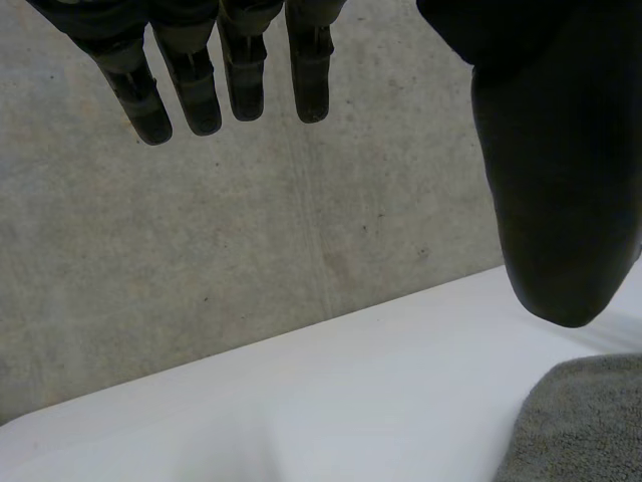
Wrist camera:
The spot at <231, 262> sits 68 cm from the camera.
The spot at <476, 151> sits 79 cm from the camera.
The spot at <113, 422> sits 54 cm from the camera.
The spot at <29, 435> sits 55 cm from the camera.
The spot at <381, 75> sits 71 cm from the camera.
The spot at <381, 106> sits 72 cm from the camera.
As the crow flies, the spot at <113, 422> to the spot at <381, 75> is 70 cm.
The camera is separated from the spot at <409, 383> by 52 cm.
